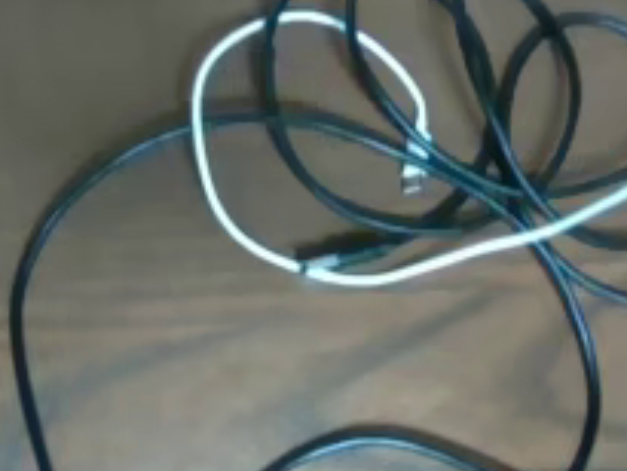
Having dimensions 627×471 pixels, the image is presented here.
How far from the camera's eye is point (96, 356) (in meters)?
0.362

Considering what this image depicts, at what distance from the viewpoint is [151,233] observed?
37.7 cm

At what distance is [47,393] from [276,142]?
0.131 meters

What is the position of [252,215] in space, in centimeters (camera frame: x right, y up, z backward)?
(-2.4, 0.7, -38.8)

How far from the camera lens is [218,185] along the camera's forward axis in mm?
387

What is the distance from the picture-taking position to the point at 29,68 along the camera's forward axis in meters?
0.382

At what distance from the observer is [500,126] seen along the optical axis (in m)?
0.416

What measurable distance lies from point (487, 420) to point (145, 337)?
0.449 feet

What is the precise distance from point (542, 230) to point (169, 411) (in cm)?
16.7

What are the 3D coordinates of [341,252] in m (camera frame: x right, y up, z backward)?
(0.010, -0.007, -0.391)

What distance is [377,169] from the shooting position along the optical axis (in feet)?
1.324

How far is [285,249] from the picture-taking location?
1.271 ft

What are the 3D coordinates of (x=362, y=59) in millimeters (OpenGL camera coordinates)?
(19, 71, -411)

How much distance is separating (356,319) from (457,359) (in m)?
0.043

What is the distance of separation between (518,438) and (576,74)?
157mm

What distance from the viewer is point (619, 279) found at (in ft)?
1.362

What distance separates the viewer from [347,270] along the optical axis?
15.40 inches

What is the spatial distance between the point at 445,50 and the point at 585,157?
7.4 centimetres
